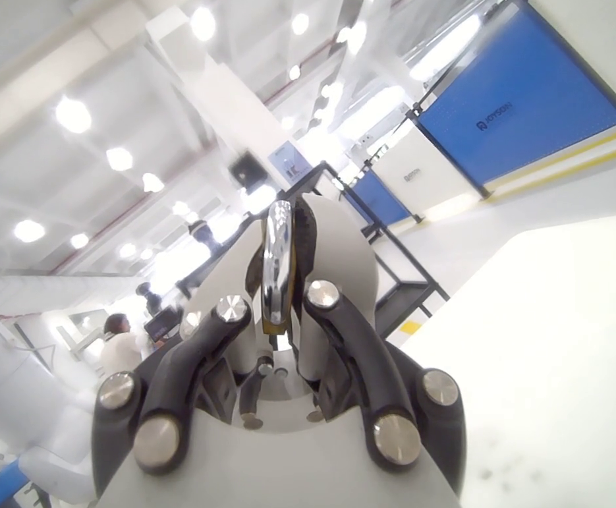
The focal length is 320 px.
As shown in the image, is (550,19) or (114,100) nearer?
(550,19)

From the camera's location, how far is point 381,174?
4.377 metres

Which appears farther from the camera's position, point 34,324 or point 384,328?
point 34,324

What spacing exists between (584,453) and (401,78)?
16.592ft

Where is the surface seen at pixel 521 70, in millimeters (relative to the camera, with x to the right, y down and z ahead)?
(1448, -1236, 2062)

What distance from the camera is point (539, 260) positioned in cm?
52.2

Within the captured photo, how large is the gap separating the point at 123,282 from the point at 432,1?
20.353 ft

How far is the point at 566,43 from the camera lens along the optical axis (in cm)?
174.3

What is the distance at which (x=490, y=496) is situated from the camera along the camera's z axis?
0.284m

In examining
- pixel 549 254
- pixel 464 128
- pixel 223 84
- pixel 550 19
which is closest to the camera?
pixel 549 254

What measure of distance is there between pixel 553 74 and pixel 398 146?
1851 mm

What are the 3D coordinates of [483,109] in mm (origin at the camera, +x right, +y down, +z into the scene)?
(1424, -1163, 2519)

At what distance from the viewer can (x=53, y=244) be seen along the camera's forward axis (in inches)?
136.61

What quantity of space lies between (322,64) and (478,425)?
455.3 cm

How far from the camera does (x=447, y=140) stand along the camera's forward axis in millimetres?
3096

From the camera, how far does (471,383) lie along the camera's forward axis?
41.7 cm

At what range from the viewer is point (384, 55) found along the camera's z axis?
4331 millimetres

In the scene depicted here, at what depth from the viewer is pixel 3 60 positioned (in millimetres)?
1698

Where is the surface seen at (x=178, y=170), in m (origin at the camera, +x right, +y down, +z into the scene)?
(-1.755, -1.120, 4.092)

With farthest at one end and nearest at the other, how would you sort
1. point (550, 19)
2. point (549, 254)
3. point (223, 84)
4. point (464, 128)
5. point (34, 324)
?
point (34, 324), point (464, 128), point (223, 84), point (550, 19), point (549, 254)

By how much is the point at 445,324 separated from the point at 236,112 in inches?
88.40

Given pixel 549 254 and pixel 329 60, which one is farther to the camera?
pixel 329 60

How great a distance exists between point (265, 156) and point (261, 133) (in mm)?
181
